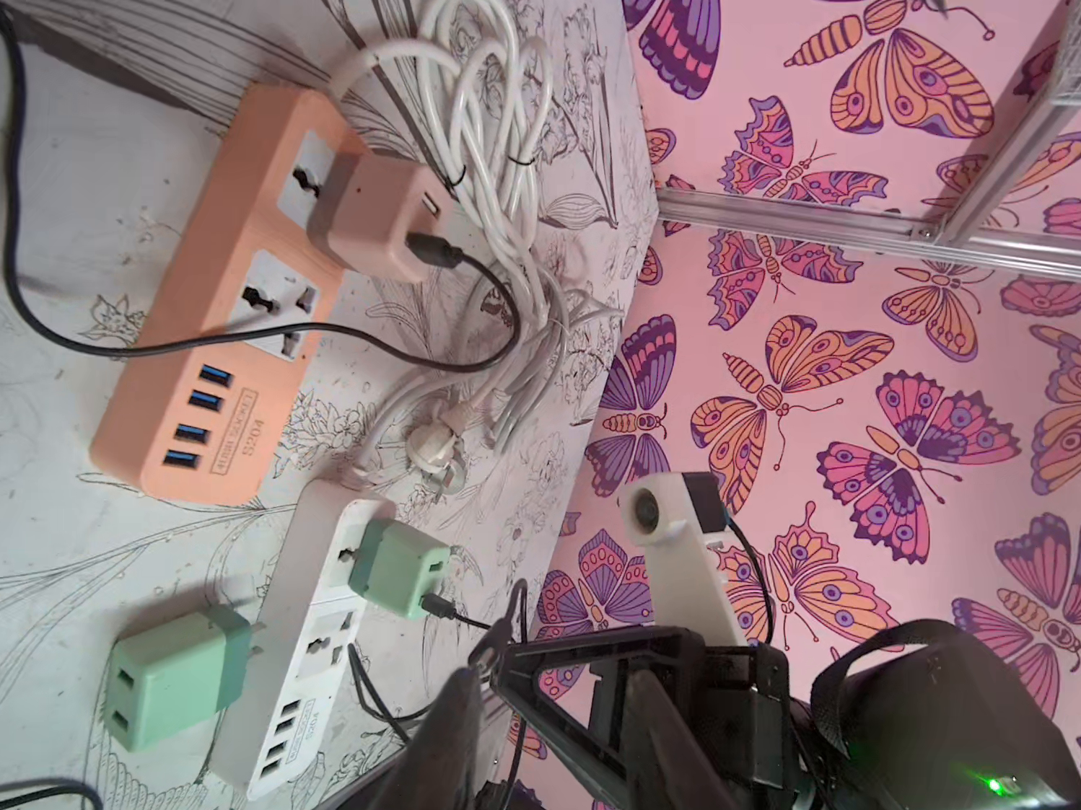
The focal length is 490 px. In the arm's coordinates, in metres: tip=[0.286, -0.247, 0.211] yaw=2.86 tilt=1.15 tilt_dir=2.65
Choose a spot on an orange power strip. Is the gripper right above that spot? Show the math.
Orange power strip: pixel (198, 412)
Going straight down, the gripper lands at: (22, 429)
Offset right in the image ≈ 0.036 m
Offset up in the image ≈ -0.008 m (measured parallel to the ground, though from here the point appears above the landing spot)
Image right, in the arm's axes = (cos(yaw), sin(yaw)) = (cos(2.86), sin(2.86)) = (-0.961, 0.278)
Image up, in the arm's axes = (-sin(yaw), cos(yaw)) = (-0.278, -0.961)
Move = offset right × image right + offset up × image up = 0.036 × (-0.961, 0.278) + (-0.008) × (-0.278, -0.961) = (-0.032, 0.018) m
New position = tip + move = (0.286, -0.247) + (-0.032, 0.018) = (0.254, -0.229) m
Distance to move = √((-0.032)² + 0.018²) = 0.037 m
Lined up (within 0.02 m)? 0.037 ≥ 0.02, so no
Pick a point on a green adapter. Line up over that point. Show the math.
Green adapter: pixel (178, 665)
Going straight down, the gripper lands at: (22, 429)
Offset right in the image ≈ -0.014 m (measured parallel to the ground, though from here the point appears right of the landing spot)
Offset up in the image ≈ -0.101 m
Image right, in the arm's axes = (cos(yaw), sin(yaw)) = (cos(2.86), sin(2.86)) = (-0.961, 0.278)
Image up, in the arm's axes = (-sin(yaw), cos(yaw)) = (-0.278, -0.961)
Move = offset right × image right + offset up × image up = -0.014 × (-0.961, 0.278) + (-0.101) × (-0.278, -0.961) = (0.042, 0.093) m
New position = tip + move = (0.286, -0.247) + (0.042, 0.093) = (0.328, -0.154) m
Distance to move = √(0.042² + 0.093²) = 0.102 m
Lined up to begin with (within 0.02 m)? 0.102 ≥ 0.02, so no
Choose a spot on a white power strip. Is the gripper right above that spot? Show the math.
White power strip: pixel (274, 723)
Going straight down, the gripper lands at: (22, 429)
Offset right in the image ≈ -0.002 m
Offset up in the image ≈ -0.174 m
Image right, in the arm's axes = (cos(yaw), sin(yaw)) = (cos(2.86), sin(2.86)) = (-0.961, 0.278)
Image up, in the arm's axes = (-sin(yaw), cos(yaw)) = (-0.278, -0.961)
Move = offset right × image right + offset up × image up = -0.002 × (-0.961, 0.278) + (-0.174) × (-0.278, -0.961) = (0.050, 0.167) m
New position = tip + move = (0.286, -0.247) + (0.050, 0.167) = (0.336, -0.080) m
Distance to move = √(0.050² + 0.167²) = 0.174 m
Lined up (within 0.02 m)? 0.174 ≥ 0.02, so no
